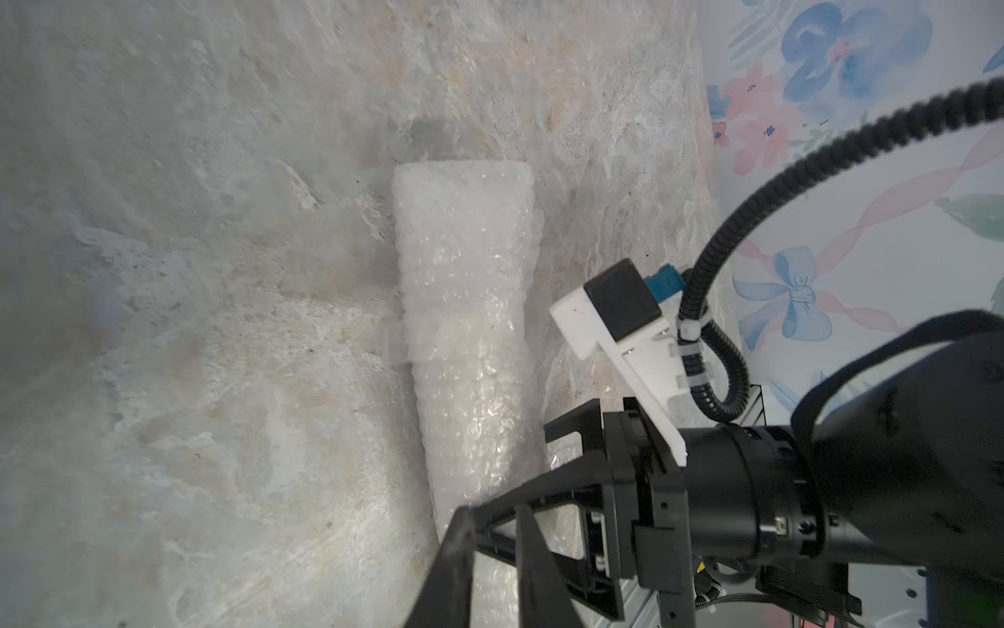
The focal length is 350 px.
the bubble wrap breadth: 2.4 in
